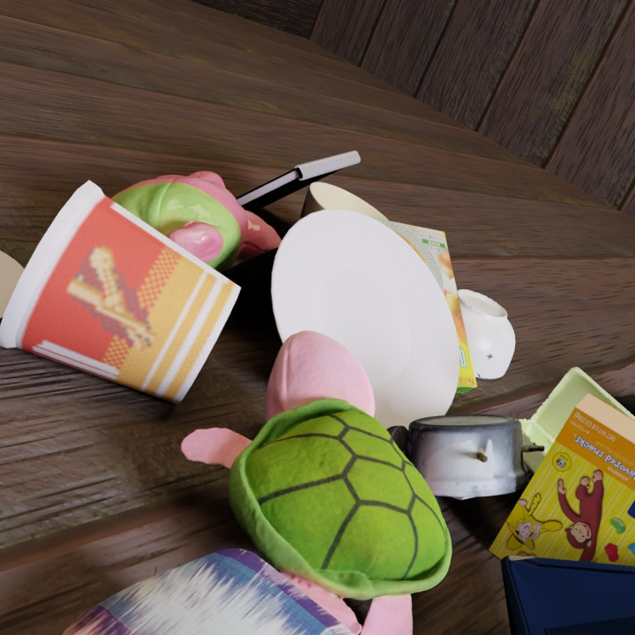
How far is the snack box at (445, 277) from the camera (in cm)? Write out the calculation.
Edges: (393, 221), (472, 389)
Actual size ≈ 17.6 cm
Apparent size = √((472 - 393)² + (389 - 221)²) = 186 px
Focal length ≈ 810 px
Distance = focal length · actual size / apparent size = 810 · 17.6 / 186 = 76.6 cm
